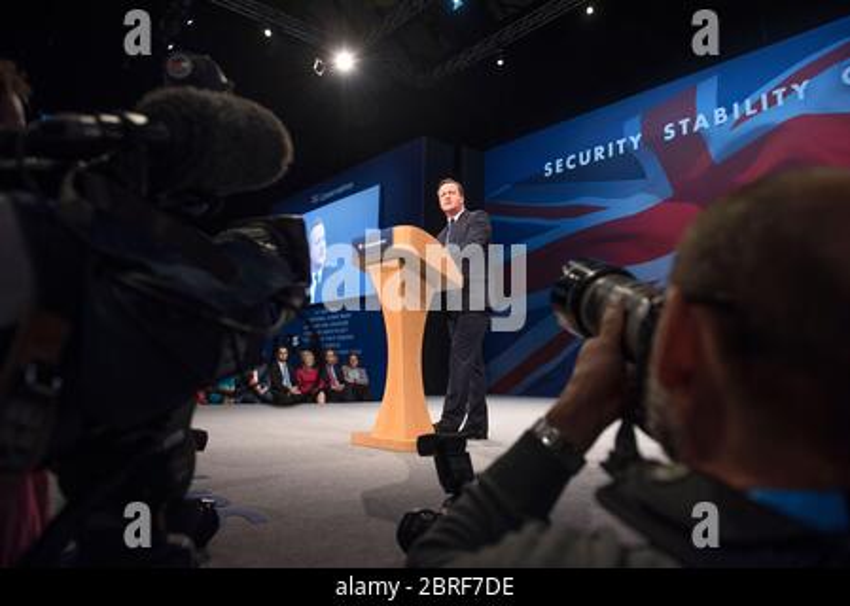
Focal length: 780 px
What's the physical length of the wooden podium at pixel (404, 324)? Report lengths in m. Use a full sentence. The longest measurement of the wooden podium at pixel (404, 324) is around 1.336 m.
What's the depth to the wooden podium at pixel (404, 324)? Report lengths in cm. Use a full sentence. Along the camera's viewing axis, the wooden podium at pixel (404, 324) is 464.6 cm out.
